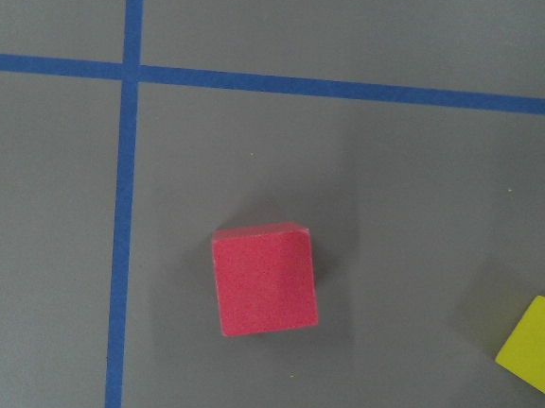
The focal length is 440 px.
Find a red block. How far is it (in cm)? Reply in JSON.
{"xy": [262, 262], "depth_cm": 21.9}
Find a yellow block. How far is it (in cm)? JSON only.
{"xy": [520, 355], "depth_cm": 26.3}
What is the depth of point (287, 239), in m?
0.219
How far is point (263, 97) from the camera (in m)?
0.264
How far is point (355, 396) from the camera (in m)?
0.278
